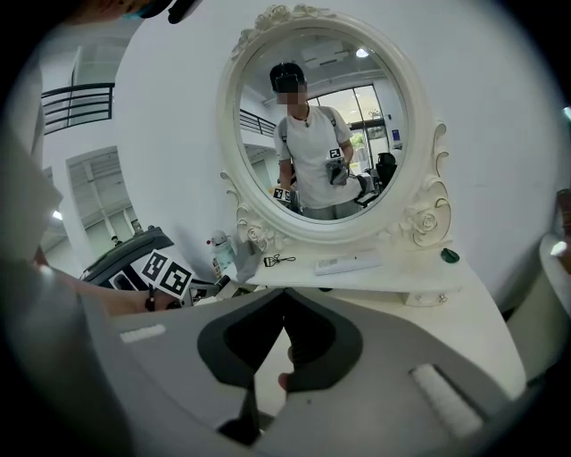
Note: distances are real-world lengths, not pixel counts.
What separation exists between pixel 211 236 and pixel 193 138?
0.38m

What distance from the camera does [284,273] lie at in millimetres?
377

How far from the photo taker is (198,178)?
0.47 meters

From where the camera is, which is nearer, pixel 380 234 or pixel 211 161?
pixel 380 234

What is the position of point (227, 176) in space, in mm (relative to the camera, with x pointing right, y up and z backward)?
(-182, 151, -395)

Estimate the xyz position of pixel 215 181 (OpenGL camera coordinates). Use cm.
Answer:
(-24.8, 15.1, -43.6)

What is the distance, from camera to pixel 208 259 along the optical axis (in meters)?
0.74

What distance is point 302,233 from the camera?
383 millimetres

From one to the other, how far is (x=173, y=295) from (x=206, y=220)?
0.43 metres

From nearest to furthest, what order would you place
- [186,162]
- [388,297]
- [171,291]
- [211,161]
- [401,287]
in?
[171,291], [401,287], [388,297], [211,161], [186,162]

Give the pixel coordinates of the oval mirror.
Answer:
(326,126)

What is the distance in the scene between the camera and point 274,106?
3.68m

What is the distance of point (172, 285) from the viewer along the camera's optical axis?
0.20 meters

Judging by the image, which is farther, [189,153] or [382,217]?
[189,153]

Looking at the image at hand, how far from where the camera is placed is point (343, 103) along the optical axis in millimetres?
2797

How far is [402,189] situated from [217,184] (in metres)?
0.55

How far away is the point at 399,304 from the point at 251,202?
0.51 m

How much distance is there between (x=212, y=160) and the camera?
400mm
